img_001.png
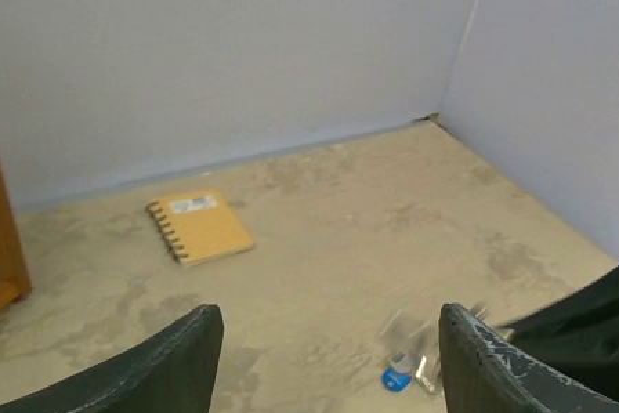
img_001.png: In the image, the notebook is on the left.
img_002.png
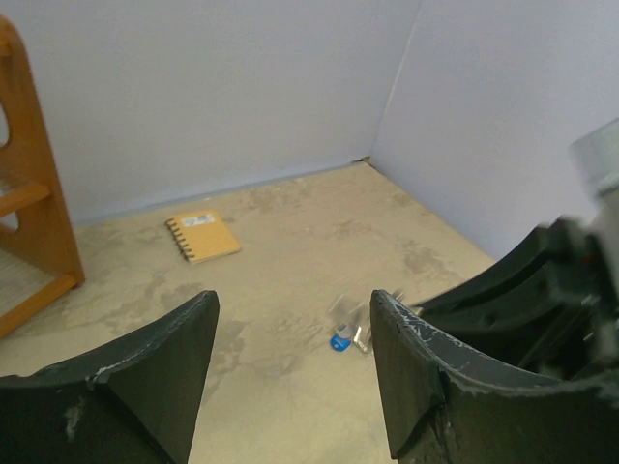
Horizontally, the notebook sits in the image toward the left.
